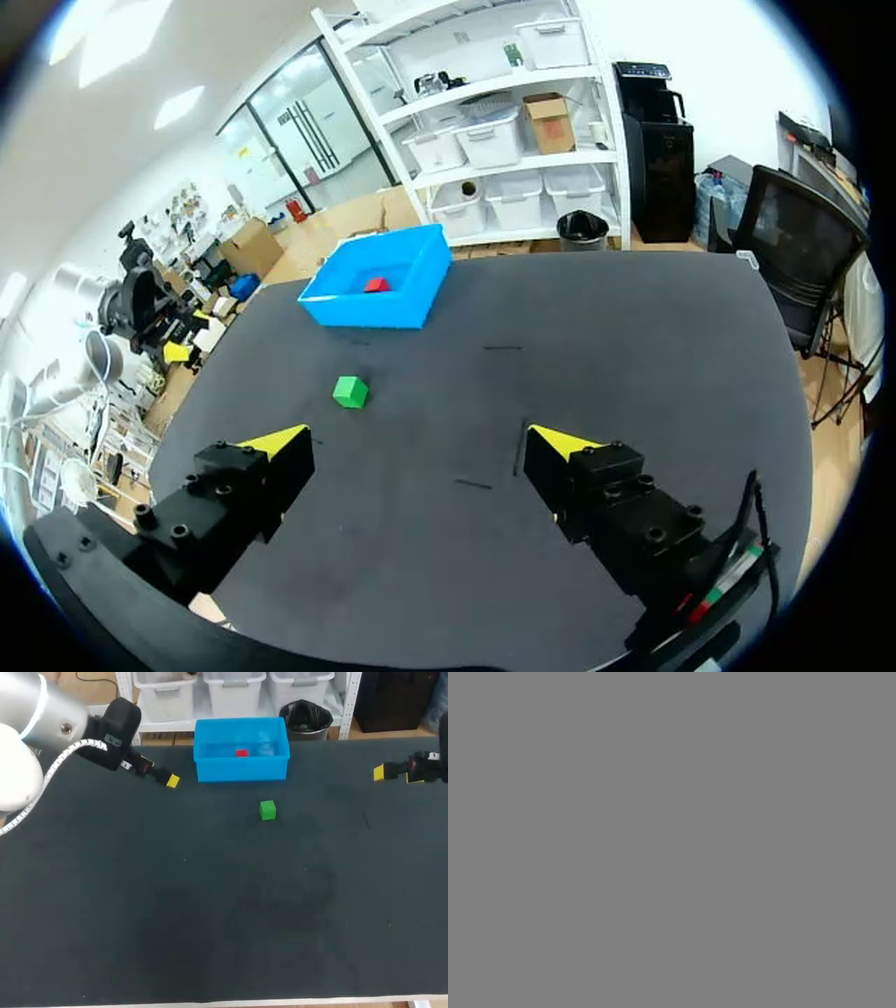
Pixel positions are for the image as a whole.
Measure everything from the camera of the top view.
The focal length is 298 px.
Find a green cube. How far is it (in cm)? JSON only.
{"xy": [352, 393], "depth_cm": 34.7}
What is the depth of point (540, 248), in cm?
155.2
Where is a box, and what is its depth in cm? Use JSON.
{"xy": [407, 307], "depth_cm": 38.7}
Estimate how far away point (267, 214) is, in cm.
390.8
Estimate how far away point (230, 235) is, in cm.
279.0
